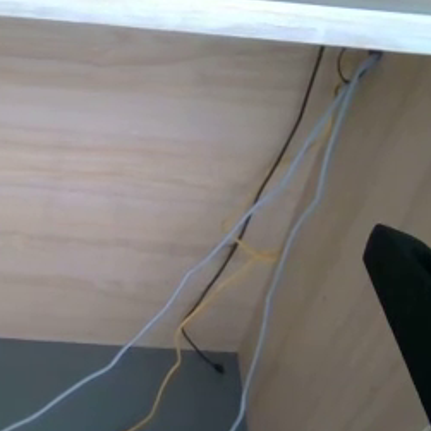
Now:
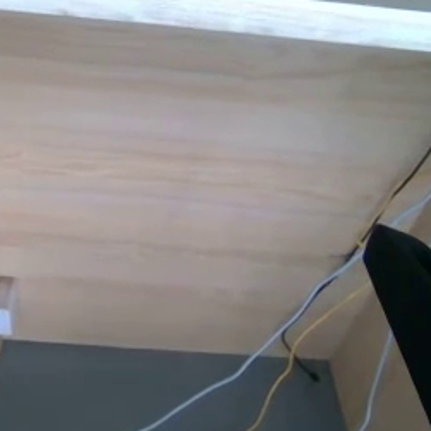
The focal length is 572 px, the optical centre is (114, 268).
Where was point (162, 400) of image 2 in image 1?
[60, 392]
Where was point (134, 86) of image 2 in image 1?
out of view
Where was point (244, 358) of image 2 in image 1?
[150, 351]
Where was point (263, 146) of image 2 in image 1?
[124, 134]
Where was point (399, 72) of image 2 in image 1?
[244, 58]
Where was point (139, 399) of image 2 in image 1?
[38, 390]
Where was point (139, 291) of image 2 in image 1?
[33, 281]
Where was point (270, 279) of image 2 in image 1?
[161, 270]
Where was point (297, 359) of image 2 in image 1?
[199, 352]
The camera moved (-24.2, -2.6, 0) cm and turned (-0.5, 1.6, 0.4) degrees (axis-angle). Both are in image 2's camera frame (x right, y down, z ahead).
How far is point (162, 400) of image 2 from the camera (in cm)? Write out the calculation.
In image 1: (60, 392)
Lens distortion: small
With the camera's turn undone = (60, 392) rotated by (0.5, -1.6, -0.4) degrees = (45, 388)
Parallax in x = 45 - 162 = -117 px
Pixels from centre = 45 - 114 = -69 px
Depth = (focal length · move right - pixels from centre · move ahead) / parallax = (572 · (-24.2) - (-69) · 0) / (-117) = (-13842.4 - 0) / (-117) = -13842.4 / (-117) = 118.3 cm
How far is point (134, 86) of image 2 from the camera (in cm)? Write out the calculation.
In image 1: out of view, so can't triangulate
Estimated depth ≈ 81.2 cm
